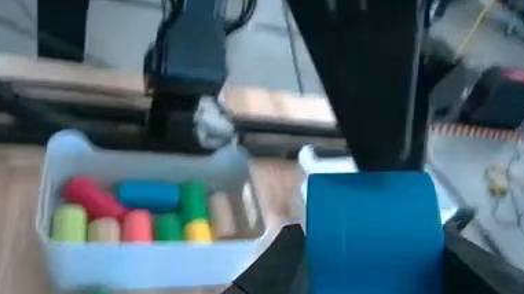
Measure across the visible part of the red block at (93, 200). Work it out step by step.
Actual span ≈ 5.9 cm
Edges: (68, 181), (115, 217)
Apparent span = √((115 - 68)² + (217 - 181)²) = 59 px
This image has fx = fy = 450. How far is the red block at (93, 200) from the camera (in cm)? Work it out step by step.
Distance from the camera = focal length × actual span / apparent span = 450 × 5.9 / 59 = 45.0 cm
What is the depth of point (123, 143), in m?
0.514
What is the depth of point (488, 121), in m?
3.298
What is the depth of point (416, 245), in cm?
9.5
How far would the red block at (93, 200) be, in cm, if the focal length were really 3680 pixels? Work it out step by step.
Distance from the camera = focal length × actual span / apparent span = 3680 × 5.9 / 59 = 368.0 cm
